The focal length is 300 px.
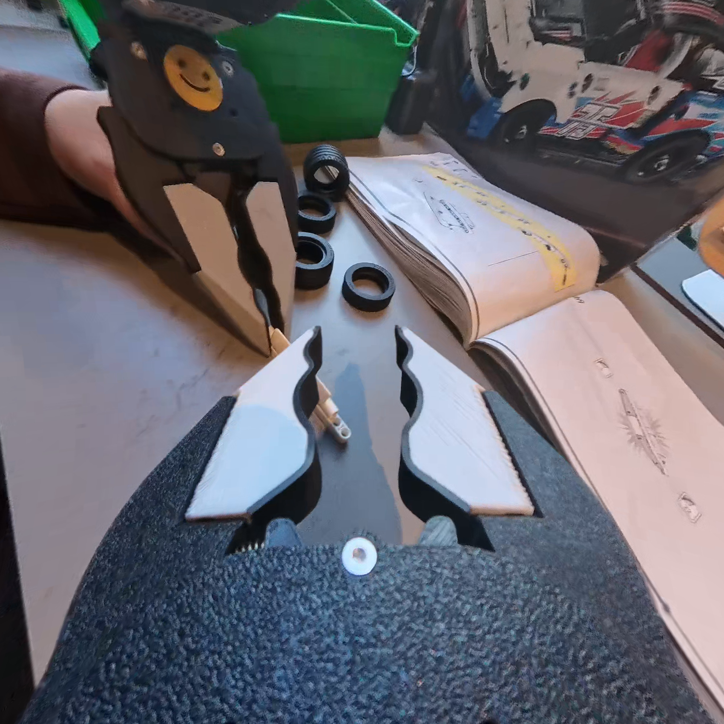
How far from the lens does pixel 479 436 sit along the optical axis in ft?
0.26

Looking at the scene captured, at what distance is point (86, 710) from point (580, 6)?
50.3 centimetres

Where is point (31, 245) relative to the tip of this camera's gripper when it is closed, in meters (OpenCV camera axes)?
(-0.224, -0.065, 0.054)

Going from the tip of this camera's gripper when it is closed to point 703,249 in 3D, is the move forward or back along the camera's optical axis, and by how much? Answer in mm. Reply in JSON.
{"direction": "forward", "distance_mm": 157}

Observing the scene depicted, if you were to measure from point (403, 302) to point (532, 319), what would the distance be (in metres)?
0.11

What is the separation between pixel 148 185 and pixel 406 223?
196 mm

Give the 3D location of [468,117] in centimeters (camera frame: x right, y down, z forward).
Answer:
(14.1, -32.5, 40.3)

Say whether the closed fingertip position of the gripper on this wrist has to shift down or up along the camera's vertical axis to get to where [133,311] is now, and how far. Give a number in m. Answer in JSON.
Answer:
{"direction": "up", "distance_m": 0.019}

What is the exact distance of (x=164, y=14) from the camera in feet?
0.41

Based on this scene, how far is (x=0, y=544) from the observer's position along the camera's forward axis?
0.19m

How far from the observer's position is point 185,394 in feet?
0.59

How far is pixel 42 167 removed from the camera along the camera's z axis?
0.19 m

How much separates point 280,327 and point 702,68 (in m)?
0.38

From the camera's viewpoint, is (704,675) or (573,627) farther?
(704,675)

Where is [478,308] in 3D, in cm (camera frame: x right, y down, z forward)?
(9.0, -4.2, 23.5)

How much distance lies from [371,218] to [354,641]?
1.008 ft

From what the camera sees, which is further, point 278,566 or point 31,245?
point 31,245

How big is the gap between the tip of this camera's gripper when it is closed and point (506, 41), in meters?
0.42

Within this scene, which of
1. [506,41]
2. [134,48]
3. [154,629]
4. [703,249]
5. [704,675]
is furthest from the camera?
[506,41]

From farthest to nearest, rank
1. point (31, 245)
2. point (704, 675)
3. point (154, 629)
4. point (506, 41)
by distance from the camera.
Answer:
point (506, 41)
point (31, 245)
point (704, 675)
point (154, 629)

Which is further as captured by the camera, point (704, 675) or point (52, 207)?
point (52, 207)

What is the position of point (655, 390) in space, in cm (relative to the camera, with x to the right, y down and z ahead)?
(25.5, 2.5, 26.4)

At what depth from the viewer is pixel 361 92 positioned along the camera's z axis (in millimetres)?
335

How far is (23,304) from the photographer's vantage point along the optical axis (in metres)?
0.18

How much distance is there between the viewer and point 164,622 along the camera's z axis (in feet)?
0.14

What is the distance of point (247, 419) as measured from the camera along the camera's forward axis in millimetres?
84

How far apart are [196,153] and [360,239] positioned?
0.530ft
